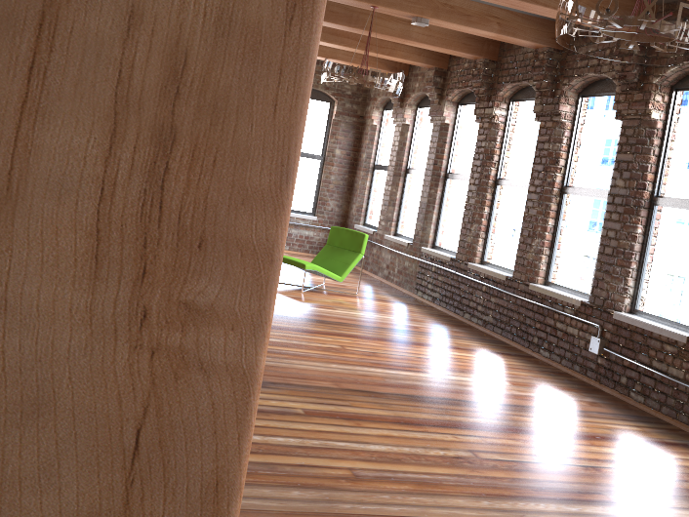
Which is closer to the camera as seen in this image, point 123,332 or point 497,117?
point 123,332

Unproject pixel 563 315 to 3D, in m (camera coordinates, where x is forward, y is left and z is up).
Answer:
(8.33, -2.10, -0.54)

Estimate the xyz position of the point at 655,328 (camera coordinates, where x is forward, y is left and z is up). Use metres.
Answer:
(7.05, -2.52, -0.56)

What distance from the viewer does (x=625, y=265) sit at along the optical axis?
7.61 meters

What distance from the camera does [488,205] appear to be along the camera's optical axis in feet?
33.9

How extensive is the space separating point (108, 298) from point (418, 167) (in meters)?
12.3

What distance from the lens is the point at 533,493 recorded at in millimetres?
4551

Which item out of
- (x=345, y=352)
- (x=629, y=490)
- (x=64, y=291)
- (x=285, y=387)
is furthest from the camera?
(x=345, y=352)

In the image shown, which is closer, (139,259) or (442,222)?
(139,259)

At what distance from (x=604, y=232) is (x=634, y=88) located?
1.32m

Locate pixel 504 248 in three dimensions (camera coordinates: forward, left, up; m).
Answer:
(9.94, -1.83, 0.12)

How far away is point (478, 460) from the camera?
4937 mm

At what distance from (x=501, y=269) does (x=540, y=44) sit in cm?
260

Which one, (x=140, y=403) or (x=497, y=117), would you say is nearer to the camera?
(x=140, y=403)

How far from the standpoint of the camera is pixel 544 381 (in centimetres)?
751

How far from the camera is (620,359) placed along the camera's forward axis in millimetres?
7443

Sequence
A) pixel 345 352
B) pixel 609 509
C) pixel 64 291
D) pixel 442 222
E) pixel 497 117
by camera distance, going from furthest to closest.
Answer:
pixel 442 222 > pixel 497 117 > pixel 345 352 > pixel 609 509 > pixel 64 291

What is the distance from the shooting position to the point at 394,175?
518 inches

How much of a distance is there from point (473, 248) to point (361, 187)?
14.8ft

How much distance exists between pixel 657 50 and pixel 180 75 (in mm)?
4396

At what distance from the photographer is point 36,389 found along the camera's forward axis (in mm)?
635

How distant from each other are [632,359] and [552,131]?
107 inches

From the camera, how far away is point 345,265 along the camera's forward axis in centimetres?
1079
